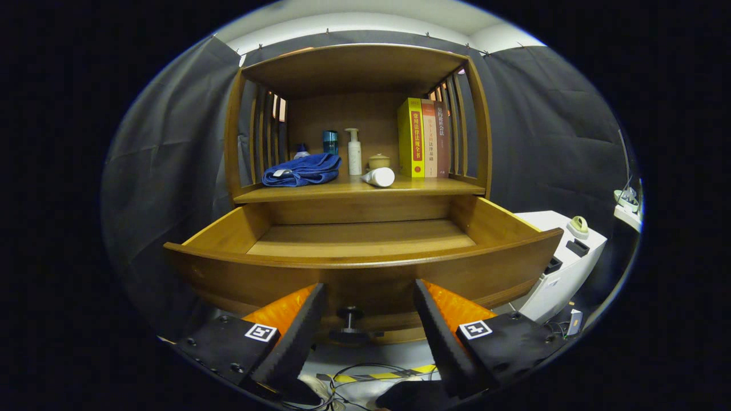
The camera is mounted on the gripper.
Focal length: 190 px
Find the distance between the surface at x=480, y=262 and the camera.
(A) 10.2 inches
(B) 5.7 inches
(B) 5.7 inches
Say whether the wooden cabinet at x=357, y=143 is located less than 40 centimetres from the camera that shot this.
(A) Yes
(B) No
(B) No
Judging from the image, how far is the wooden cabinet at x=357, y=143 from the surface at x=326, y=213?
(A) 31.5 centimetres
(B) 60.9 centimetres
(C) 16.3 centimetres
(A) 31.5 centimetres
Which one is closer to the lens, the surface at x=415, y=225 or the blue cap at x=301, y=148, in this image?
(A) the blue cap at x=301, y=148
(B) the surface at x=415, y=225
(B) the surface at x=415, y=225
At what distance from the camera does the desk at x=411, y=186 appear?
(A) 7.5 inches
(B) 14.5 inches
(B) 14.5 inches
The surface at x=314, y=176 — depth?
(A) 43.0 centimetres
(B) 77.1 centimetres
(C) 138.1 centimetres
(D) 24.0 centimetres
(A) 43.0 centimetres
